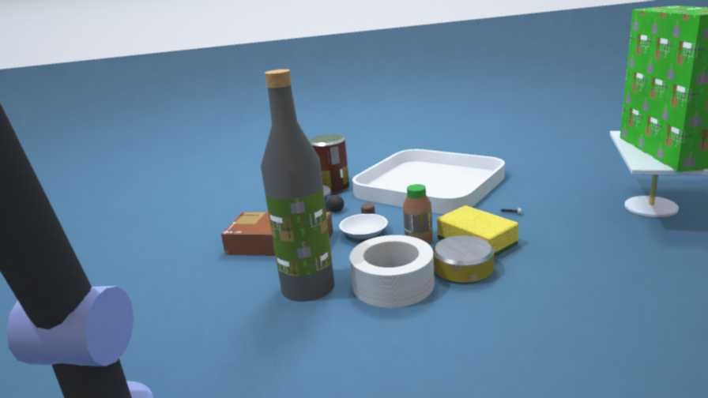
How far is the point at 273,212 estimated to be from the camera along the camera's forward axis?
66.6cm

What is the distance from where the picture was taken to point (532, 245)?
2.597 ft

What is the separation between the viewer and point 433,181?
3.527 feet

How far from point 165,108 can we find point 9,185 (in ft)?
6.224

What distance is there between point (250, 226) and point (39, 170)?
2.998 feet

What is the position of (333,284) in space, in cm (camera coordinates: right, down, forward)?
(-2.9, 12.0, 72.6)

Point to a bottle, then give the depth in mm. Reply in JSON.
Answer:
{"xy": [418, 213], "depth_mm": 801}

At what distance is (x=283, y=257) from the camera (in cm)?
68.6

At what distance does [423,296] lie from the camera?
2.239ft

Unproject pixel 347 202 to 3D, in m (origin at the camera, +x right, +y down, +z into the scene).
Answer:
(-0.013, 0.007, 1.018)

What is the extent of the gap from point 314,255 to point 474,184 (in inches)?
18.51

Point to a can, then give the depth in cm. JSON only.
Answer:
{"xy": [463, 259], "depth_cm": 70.0}

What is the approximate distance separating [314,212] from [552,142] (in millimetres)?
804

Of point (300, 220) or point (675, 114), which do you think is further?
point (675, 114)

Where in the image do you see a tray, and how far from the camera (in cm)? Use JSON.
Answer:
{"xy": [434, 175], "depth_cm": 110.5}

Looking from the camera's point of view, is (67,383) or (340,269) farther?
(340,269)

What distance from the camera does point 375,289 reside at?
668 millimetres

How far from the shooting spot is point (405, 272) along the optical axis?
656 millimetres

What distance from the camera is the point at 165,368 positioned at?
600mm
